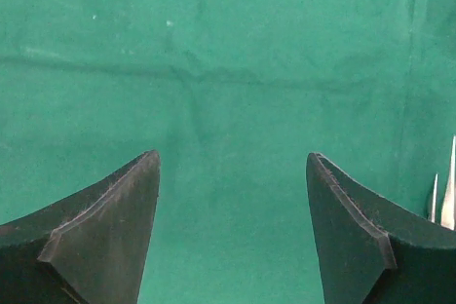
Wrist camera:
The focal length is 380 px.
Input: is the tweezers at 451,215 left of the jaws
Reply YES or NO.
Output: NO.
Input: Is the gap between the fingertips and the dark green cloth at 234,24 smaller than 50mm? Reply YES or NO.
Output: NO.
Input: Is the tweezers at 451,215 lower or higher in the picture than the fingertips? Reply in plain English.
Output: In the picture, the tweezers at 451,215 appears lower than the fingertips.
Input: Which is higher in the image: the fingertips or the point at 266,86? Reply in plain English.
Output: The point at 266,86 is higher in the image.
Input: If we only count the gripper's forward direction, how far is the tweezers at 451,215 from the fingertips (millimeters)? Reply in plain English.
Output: 55mm ahead.
